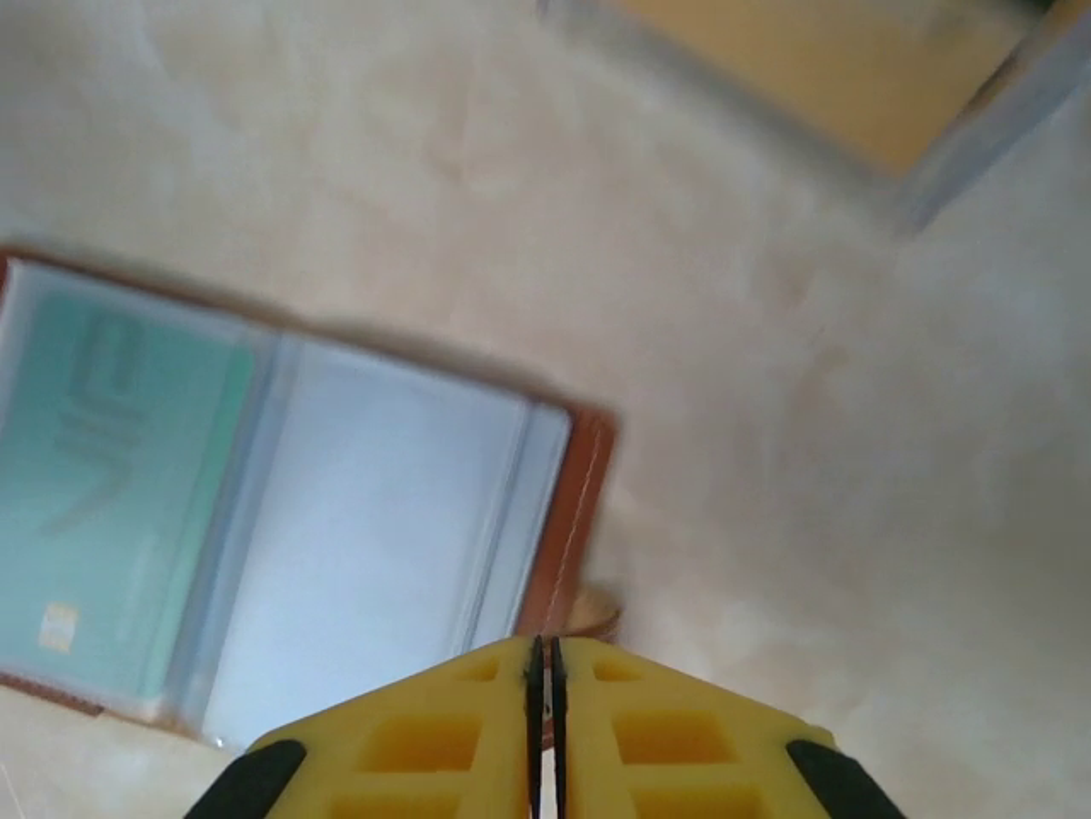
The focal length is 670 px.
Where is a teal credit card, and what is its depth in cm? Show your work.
Position in the image: (126, 405)
Edges: (44, 680), (150, 318)
Size in the image = √((150 − 44)² + (680 − 318)²) = 377 px
Actual size ≈ 8.8 cm
Distance = focal length × actual size ÷ size in the image = 670 × 8.8 ÷ 377 = 15.6 cm
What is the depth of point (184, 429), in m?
0.154
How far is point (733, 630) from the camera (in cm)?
15.9
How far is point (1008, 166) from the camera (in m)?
0.156
